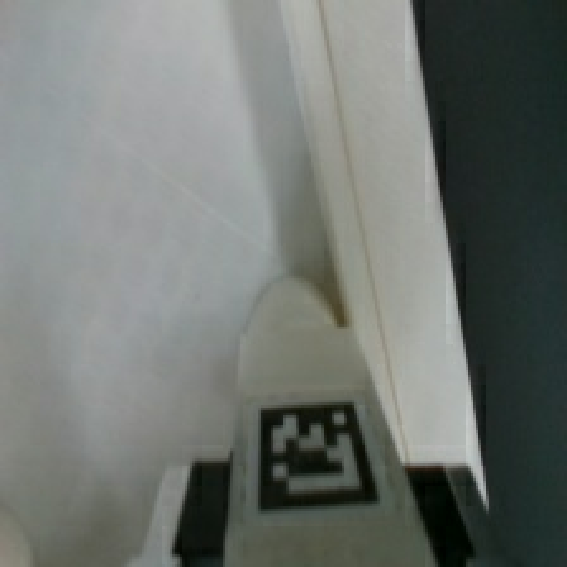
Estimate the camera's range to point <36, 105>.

11.9 centimetres.

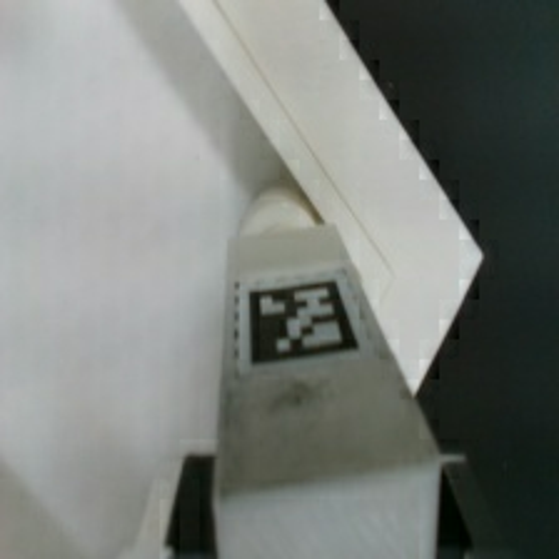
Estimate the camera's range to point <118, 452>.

15.8 centimetres.

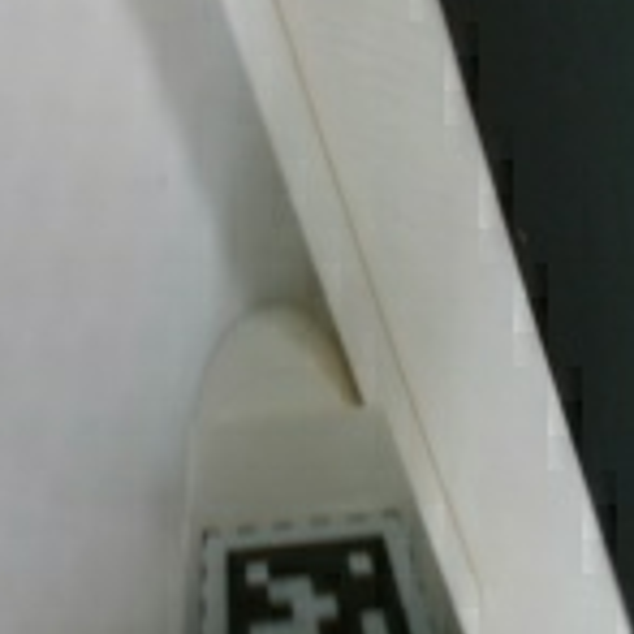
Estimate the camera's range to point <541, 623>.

12.5 centimetres.

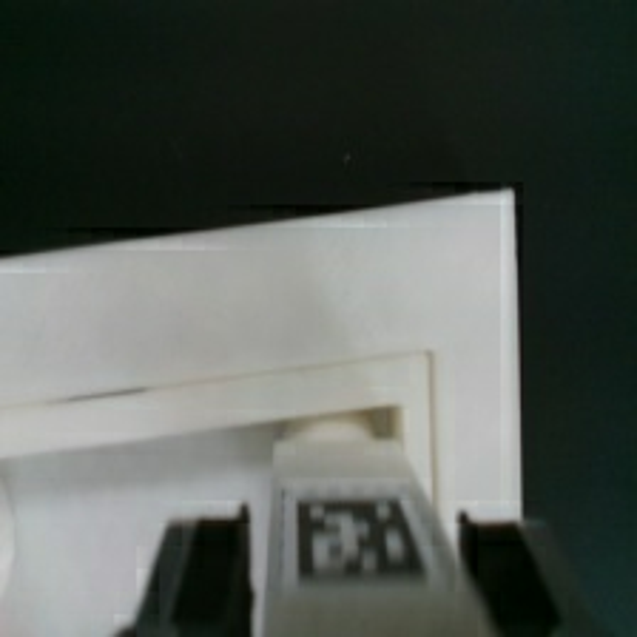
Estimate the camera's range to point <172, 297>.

10.9 centimetres.

